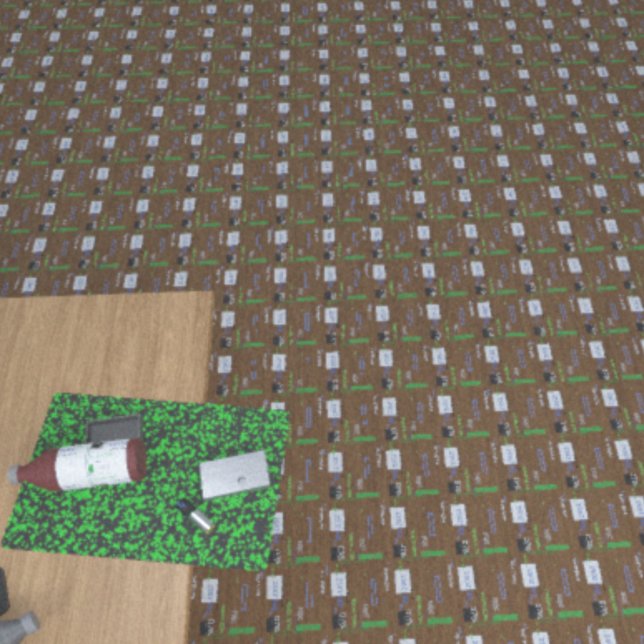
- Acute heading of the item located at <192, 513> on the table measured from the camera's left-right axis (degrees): 40 deg
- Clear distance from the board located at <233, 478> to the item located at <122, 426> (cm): 11.3cm
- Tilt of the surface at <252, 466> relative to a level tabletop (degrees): 0 deg
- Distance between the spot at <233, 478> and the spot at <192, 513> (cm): 8.4cm
